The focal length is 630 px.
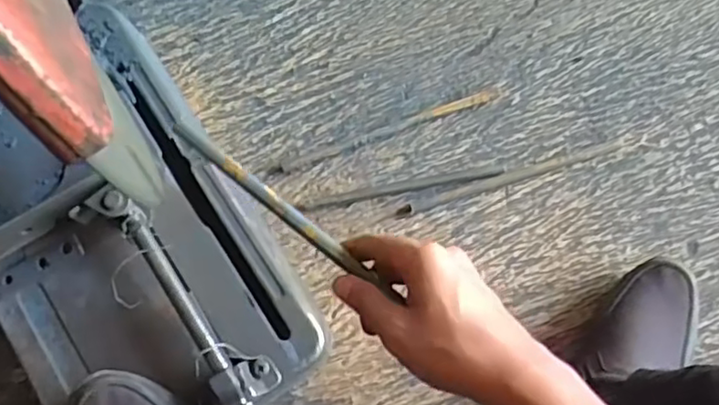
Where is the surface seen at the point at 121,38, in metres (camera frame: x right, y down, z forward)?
(-0.251, -0.173, 0.668)

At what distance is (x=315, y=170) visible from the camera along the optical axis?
70.4cm

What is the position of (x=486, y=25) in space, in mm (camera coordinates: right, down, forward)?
(149, -208, 743)

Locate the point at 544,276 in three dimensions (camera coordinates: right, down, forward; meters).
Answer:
(0.197, 0.079, 0.675)

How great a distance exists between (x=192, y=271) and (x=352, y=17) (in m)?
0.350

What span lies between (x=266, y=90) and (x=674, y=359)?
50.9 cm

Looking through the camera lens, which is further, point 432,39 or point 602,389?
point 432,39

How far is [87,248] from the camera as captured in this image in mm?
609

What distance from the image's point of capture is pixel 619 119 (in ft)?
2.339

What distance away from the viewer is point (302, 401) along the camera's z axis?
2.130 ft

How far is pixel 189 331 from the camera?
567 millimetres

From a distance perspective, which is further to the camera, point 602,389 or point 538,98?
point 538,98

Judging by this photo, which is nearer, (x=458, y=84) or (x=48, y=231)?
(x=48, y=231)

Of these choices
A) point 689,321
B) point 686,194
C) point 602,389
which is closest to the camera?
point 602,389

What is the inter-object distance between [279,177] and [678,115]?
17.92 inches

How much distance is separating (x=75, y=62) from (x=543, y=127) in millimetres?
538

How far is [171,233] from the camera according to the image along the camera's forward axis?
620 mm

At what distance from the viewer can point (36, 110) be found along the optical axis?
0.266 metres

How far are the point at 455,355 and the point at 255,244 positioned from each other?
0.329m

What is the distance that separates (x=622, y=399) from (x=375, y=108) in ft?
1.275

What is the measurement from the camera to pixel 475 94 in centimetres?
71.7

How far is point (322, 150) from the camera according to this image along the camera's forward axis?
0.709 m

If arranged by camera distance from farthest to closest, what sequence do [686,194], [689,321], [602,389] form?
[686,194], [689,321], [602,389]
